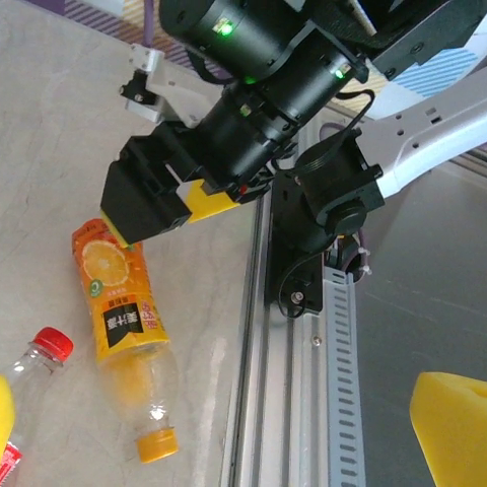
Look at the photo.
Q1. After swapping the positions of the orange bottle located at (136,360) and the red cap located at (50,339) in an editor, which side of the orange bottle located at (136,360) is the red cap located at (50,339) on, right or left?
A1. right

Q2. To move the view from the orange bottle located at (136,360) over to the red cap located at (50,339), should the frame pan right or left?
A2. left

